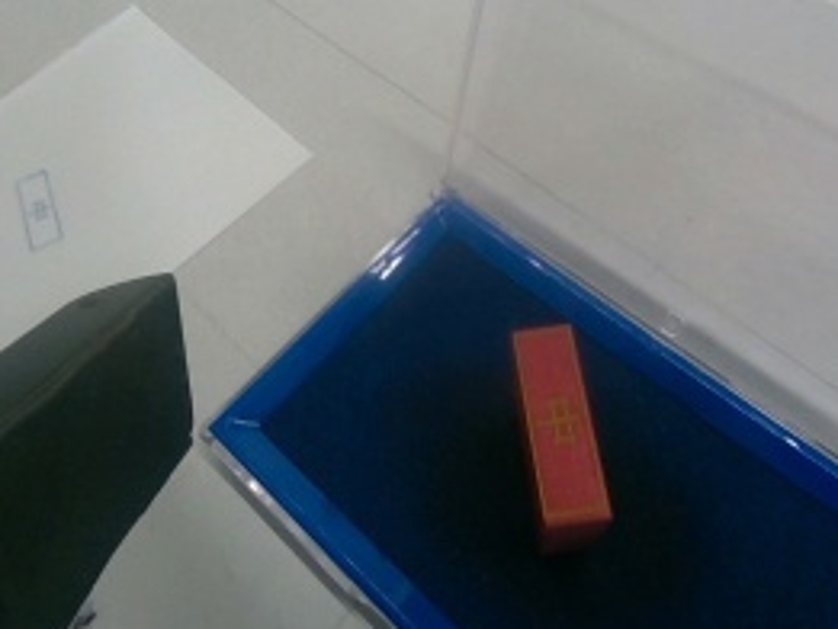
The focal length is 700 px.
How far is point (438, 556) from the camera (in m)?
0.142
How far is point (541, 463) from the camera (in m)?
0.110
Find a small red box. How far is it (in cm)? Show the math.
Position in the image: (569, 495)
Edge pixels: (529, 443), (592, 434)
Size in the image = √((592 − 529)² + (443 − 434)²) = 64 px
Actual size ≈ 1.0 cm
Depth = focal length × actual size / size in the image = 700 × 1.0 / 64 = 10.9 cm
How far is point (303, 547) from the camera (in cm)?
16.1
